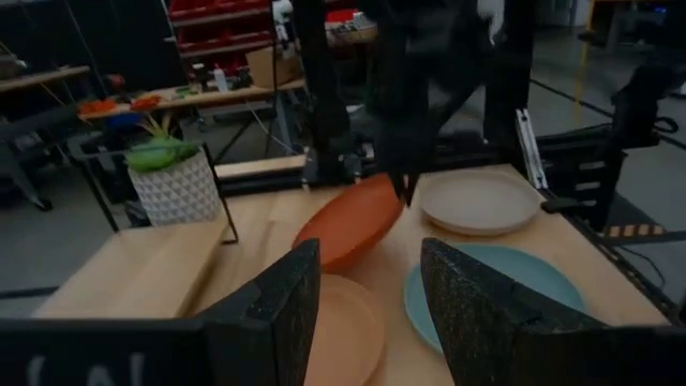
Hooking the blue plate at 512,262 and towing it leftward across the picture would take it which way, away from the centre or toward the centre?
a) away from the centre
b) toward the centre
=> b)
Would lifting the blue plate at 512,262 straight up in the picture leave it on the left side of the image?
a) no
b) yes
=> a)
